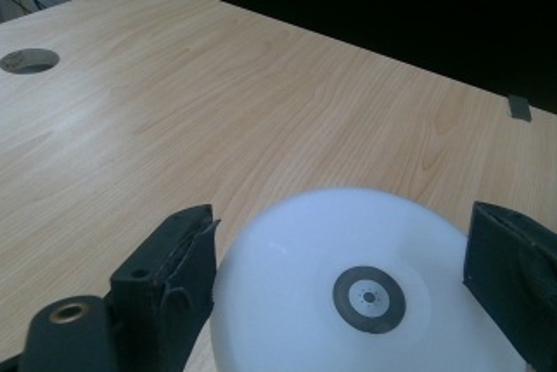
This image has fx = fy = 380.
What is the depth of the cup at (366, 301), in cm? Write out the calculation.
Physical size ≈ 5.9 cm
Opposite edges: (217, 301), (476, 301)
Apparent size = 476 - 217 = 259 px
Distance from the camera = focal length × physical size / apparent size = 380 × 5.9 / 259 = 8.7 cm
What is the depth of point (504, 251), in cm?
7.8
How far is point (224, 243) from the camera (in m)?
0.25
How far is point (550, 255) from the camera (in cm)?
6.7
